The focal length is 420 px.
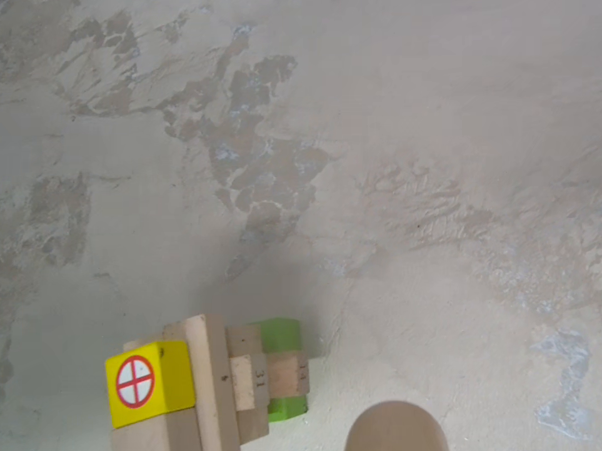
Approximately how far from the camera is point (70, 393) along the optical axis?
0.39 meters

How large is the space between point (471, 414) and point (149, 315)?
258 mm

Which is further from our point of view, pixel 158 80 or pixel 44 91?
pixel 44 91

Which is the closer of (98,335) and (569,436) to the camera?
(569,436)

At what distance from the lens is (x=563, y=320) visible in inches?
8.77

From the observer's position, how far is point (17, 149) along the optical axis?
487mm

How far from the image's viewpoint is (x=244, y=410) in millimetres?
210

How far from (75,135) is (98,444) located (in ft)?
0.85

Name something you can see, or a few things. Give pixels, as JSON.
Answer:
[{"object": "green block", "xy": [281, 334]}]

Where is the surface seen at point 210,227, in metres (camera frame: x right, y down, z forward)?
(-0.066, 0.003, 0.360)

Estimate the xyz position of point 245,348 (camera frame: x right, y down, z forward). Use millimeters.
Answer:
(-28, 65, 243)

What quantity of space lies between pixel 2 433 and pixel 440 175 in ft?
1.37

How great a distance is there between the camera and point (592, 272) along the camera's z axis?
0.22 m

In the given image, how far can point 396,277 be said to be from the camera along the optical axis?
0.28 meters

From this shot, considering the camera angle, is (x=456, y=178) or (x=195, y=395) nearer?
(x=195, y=395)

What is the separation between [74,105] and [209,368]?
34.7 centimetres

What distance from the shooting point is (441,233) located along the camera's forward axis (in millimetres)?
271

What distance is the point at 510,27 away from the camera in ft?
0.92
